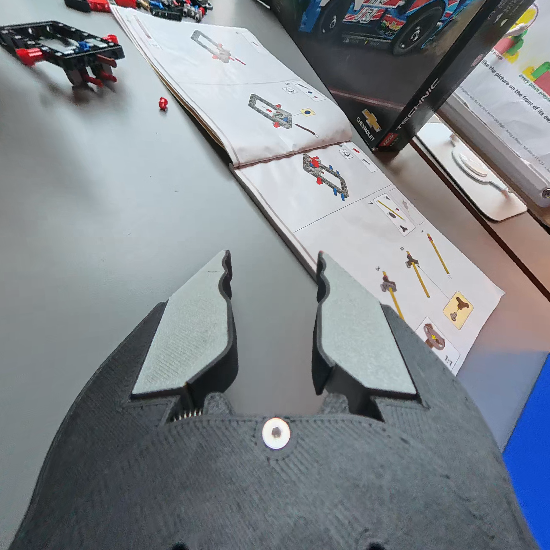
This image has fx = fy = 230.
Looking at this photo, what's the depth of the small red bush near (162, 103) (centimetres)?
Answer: 22.5 cm
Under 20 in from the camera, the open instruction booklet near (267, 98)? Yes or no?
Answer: yes
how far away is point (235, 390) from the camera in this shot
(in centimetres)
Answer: 14.2 cm
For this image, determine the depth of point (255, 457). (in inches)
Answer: 1.8 in
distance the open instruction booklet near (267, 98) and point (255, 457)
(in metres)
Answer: 0.355 m
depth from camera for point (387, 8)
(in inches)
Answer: 10.8 in
